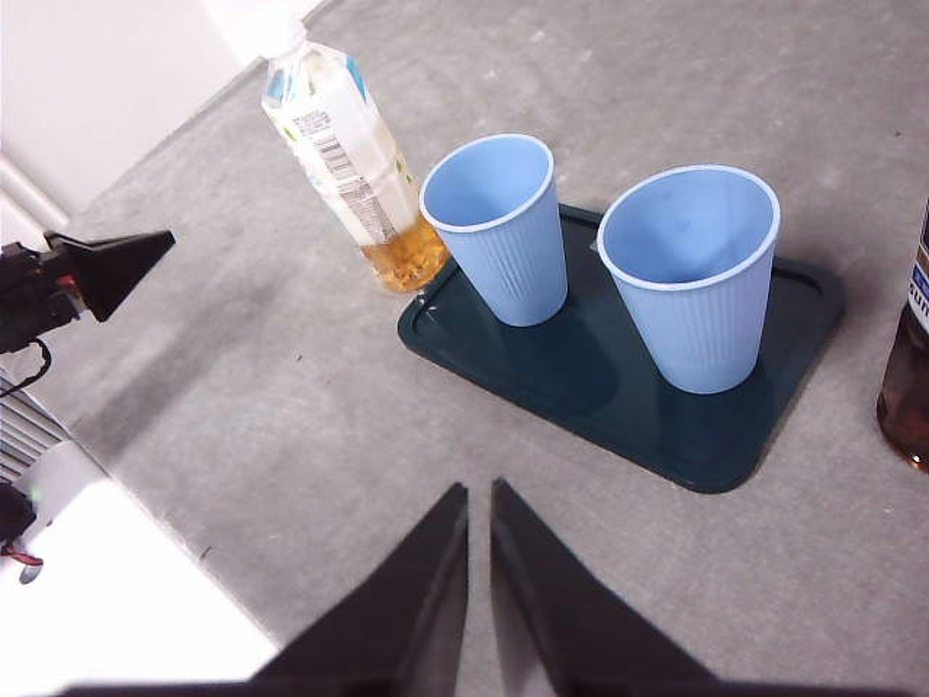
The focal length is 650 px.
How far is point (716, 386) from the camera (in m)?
0.366
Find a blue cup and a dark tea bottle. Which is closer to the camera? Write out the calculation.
Blue cup: pixel (488, 199), depth ≈ 43.2 cm
Dark tea bottle: pixel (905, 392), depth ≈ 29.2 cm
Depths: 29.2 < 43.2
Answer: dark tea bottle
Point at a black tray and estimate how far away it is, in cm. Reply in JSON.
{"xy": [578, 369], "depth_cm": 41.6}
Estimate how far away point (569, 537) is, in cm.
35.6
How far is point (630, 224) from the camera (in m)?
0.349
